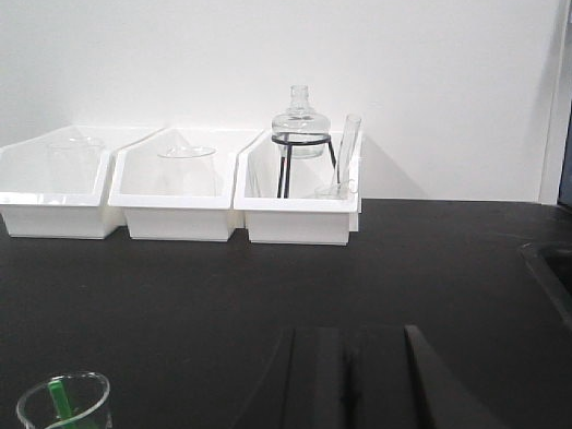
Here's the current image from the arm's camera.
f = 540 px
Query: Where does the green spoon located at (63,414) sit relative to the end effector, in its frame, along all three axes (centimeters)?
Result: Left 17.1 cm / down 15.6 cm / forward 16.7 cm
